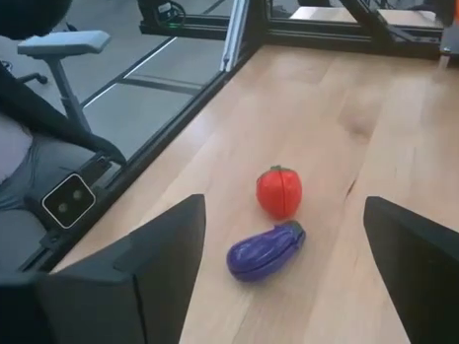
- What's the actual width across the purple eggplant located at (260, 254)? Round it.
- 3 cm
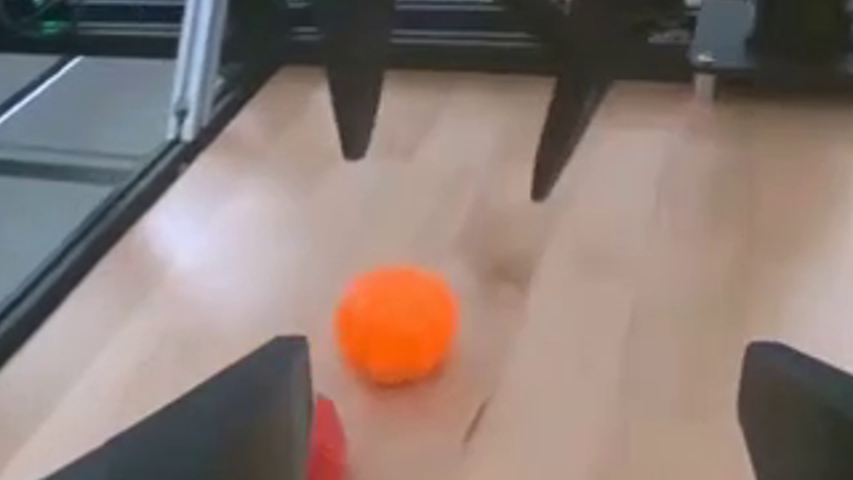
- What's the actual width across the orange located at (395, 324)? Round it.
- 5 cm
